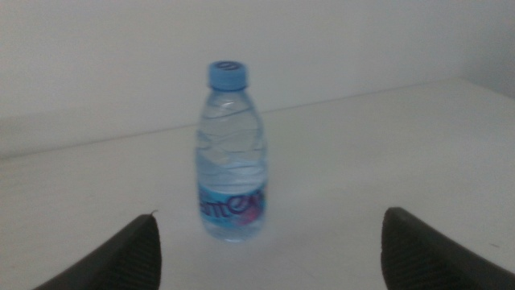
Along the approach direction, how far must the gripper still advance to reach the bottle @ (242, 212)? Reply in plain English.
Projected onto the approach axis, the distance from the fingertips to the bottle @ (242, 212) comes to 18.8cm.
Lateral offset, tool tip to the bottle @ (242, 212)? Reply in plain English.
For the fingers to line up with the bottle @ (242, 212), the hand should shift 1.8cm left.
